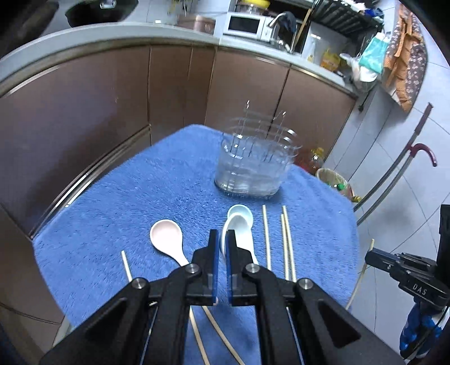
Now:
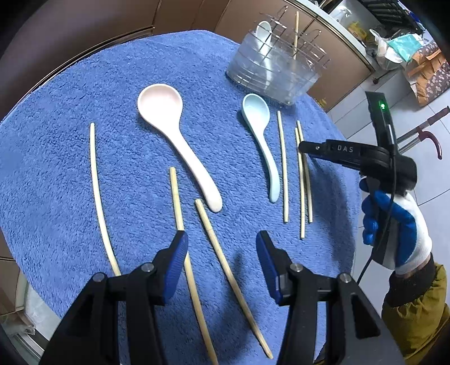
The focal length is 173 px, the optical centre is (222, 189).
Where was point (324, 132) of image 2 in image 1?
[314, 201]
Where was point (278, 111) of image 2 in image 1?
[263, 205]
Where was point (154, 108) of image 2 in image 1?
[163, 239]
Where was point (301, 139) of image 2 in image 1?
[287, 224]
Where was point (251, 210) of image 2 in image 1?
hidden
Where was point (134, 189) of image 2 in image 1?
hidden
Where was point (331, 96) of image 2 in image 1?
[326, 140]
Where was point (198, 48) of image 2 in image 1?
[189, 155]
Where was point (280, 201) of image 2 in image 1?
hidden
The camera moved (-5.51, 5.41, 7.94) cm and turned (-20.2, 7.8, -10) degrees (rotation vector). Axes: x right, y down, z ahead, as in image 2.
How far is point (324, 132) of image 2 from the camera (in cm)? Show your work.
In image 1: (314, 201)
Lens distortion: too large to triangulate
Depth ~ 32.4 cm
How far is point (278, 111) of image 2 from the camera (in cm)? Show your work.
In image 1: (263, 205)
Lens distortion: too large to triangulate
Depth ~ 26.1 cm
